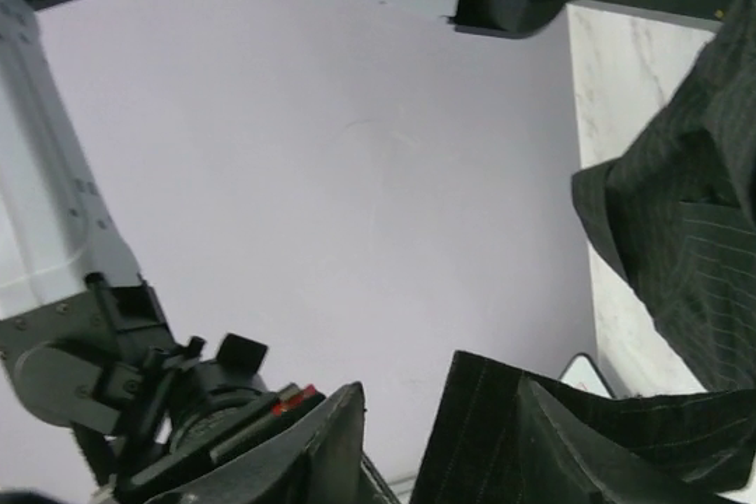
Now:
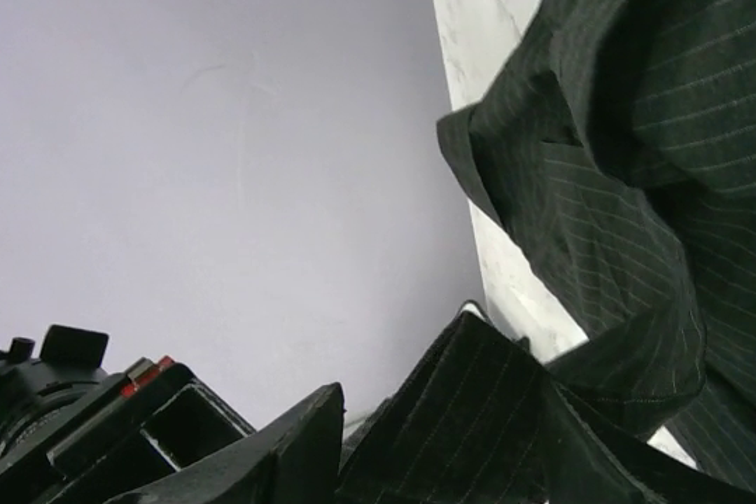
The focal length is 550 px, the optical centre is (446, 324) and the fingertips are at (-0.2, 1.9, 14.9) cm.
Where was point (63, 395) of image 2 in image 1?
[229, 398]
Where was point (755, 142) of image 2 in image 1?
out of view
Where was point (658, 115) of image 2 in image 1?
out of view
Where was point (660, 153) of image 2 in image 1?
out of view
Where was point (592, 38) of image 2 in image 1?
out of view
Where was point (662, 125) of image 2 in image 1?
out of view
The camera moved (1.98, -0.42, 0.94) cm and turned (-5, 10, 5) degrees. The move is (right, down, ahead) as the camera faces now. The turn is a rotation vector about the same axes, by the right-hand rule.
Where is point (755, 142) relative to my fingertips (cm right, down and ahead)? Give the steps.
Match in image 1: out of view, so can't triangulate
Depth by eye ≈ 21.5 cm
Right of the camera = (x - centre x) · depth / focal length = (755 - 446) · 21.5 / 550 = 12.1 cm
Down from the camera = (y - centre y) · depth / focal length = (142 - 324) · 21.5 / 550 = -7.1 cm
From the fingertips = (right, down, depth) - fingertips = (12.1, -7.1, 21.5) - (-0.2, 1.9, 14.9) = (12.3, -9.0, 6.6) cm
Between the fingers? no
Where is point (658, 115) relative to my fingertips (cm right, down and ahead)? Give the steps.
Match in image 1: out of view, so can't triangulate
Depth by eye ≈ 23.4 cm
Right of the camera = (x - centre x) · depth / focal length = (658 - 446) · 23.4 / 550 = 9.0 cm
Down from the camera = (y - centre y) · depth / focal length = (115 - 324) · 23.4 / 550 = -8.9 cm
From the fingertips = (right, down, depth) - fingertips = (9.0, -8.9, 23.4) - (-0.2, 1.9, 14.9) = (9.2, -10.8, 8.5) cm
Between the fingers? no
